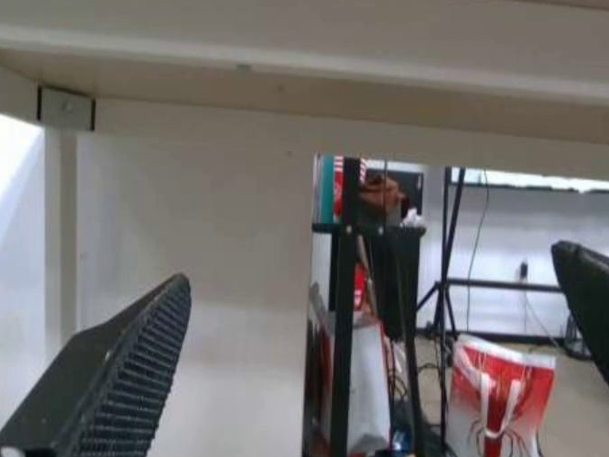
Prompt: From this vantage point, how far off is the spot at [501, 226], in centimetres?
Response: About 285.3 centimetres.

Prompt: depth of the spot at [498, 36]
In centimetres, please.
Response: The camera is 28.9 centimetres from the spot at [498, 36].

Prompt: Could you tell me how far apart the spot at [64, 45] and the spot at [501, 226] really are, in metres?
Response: That's roughly 2.952 metres.

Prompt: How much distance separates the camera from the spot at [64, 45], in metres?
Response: Depth: 0.306 metres.

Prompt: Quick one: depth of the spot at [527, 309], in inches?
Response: It's about 111.3 inches away.

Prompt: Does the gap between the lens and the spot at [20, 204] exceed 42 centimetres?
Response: yes

